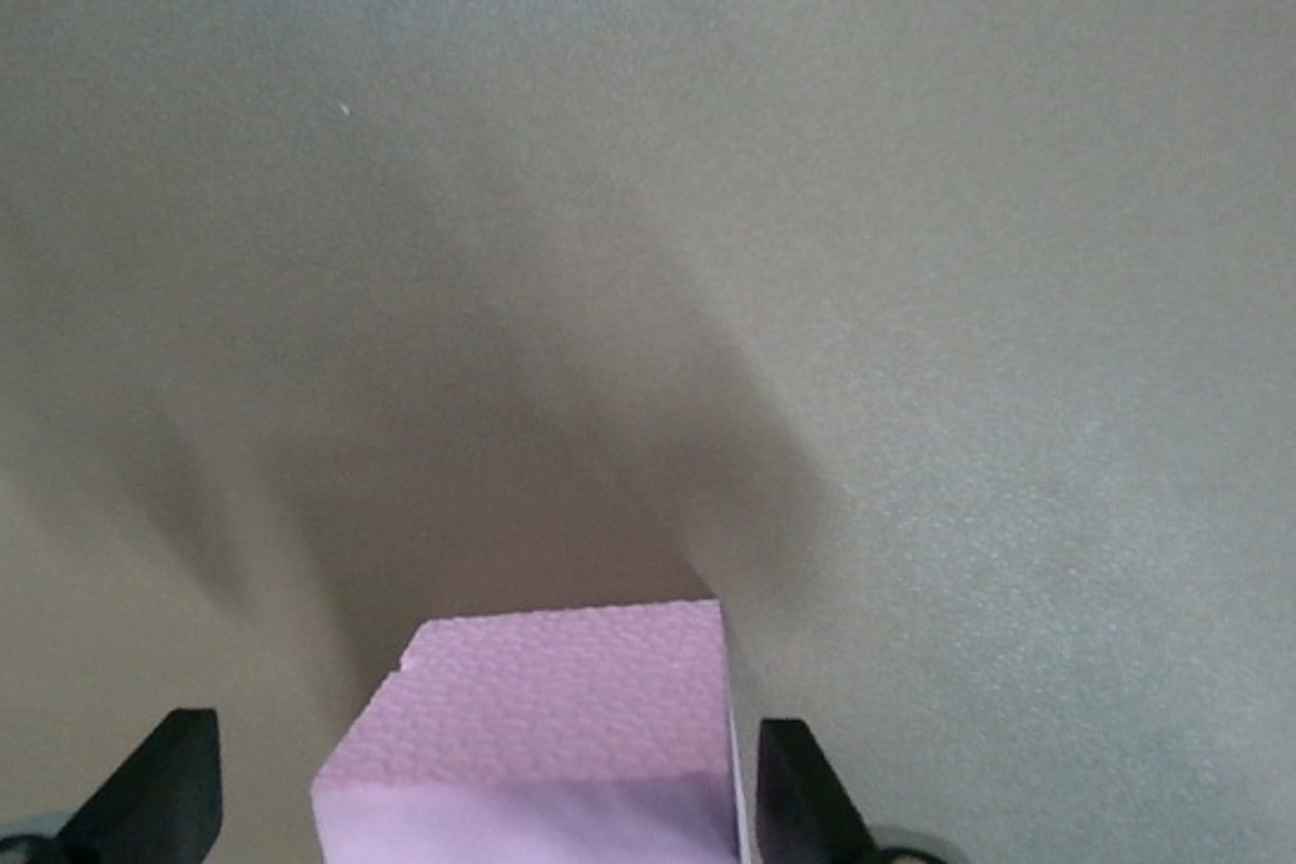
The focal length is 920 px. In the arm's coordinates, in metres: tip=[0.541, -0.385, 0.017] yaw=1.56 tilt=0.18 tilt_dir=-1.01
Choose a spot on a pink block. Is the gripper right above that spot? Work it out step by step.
Pink block: pixel (527, 796)
Where the gripper would land: (490, 764)
Gap right in the picture ≈ 0.013 m
Gap up in the picture ≈ 0.017 m (measured parallel to the ground, though from here the point appears below the landing spot)
Picture right, in the arm's axes = (cos(yaw), sin(yaw)) = (cos(1.56), sin(1.56)) = (0.011, 1.000)
Picture up, in the arm's axes = (-sin(yaw), cos(yaw)) = (-1.000, 0.011)
Move = gap right * picture right + gap up * picture up = 0.013 * (0.011, 1.000) + 0.017 * (-1.000, 0.011) = (-0.017, 0.013) m
Target = tip + move = (0.541, -0.385) + (-0.017, 0.013) = (0.524, -0.372) m
Length of the move = sqrt((-0.017)^2 + 0.013^2) = 0.021 m
Lined up (within 0.02 m)? 0.021 >= 0.02, so no
